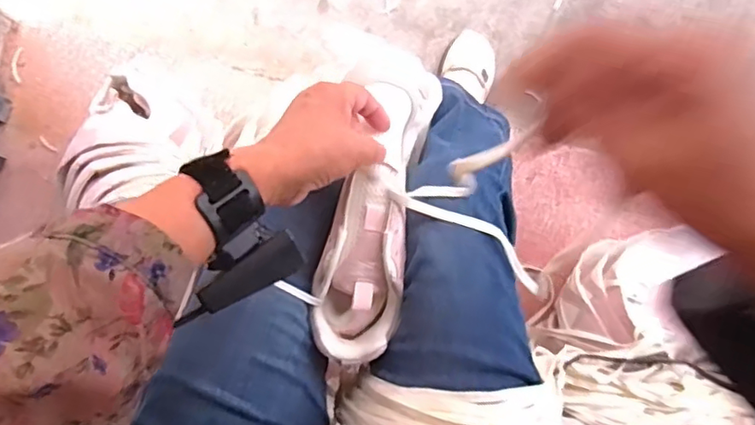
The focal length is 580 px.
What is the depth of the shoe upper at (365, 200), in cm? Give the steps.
Endpoints: (396, 68), (348, 364)
True size ≈ 25.0 cm
Size in the image = sqrt((396 - 348)^2 + (364 - 68)^2) = 300 px
Distance from the camera = focal length * true size / size in the image = 580 * 25.0 / 300 = 48.3 cm
